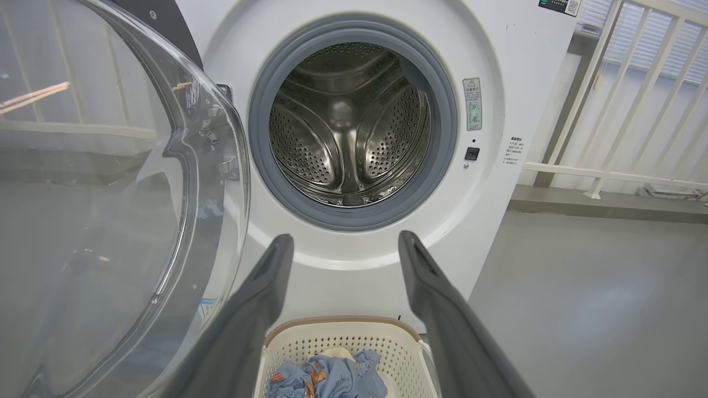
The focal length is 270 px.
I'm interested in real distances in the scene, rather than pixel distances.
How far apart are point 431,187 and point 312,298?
302mm

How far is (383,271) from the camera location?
51.6 cm

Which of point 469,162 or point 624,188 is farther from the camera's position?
point 624,188

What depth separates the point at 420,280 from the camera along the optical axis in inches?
3.33

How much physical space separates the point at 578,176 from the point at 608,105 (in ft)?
1.094

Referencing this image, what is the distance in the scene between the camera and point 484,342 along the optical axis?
63mm

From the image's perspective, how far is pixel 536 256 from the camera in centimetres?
100.5

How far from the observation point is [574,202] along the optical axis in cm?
128.3

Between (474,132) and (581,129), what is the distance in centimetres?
115.6

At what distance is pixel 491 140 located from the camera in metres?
0.440

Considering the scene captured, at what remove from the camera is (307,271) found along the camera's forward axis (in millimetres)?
496

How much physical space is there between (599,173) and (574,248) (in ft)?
1.625

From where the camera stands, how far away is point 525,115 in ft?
1.360

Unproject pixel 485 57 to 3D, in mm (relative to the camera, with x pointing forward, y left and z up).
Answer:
(380, -185, 186)

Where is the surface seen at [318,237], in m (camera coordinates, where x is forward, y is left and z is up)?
(0.484, 0.059, -0.081)

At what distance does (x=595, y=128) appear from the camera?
1178 mm

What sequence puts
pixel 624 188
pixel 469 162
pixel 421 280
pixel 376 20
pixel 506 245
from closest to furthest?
1. pixel 421 280
2. pixel 376 20
3. pixel 469 162
4. pixel 506 245
5. pixel 624 188

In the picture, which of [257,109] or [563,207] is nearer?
[257,109]

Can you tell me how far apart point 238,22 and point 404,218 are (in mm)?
377

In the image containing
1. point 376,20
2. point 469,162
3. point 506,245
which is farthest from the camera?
point 506,245

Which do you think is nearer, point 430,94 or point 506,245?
point 430,94

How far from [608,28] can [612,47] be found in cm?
8.8

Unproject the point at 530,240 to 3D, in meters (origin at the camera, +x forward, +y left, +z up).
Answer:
(1.101, -0.715, -0.200)
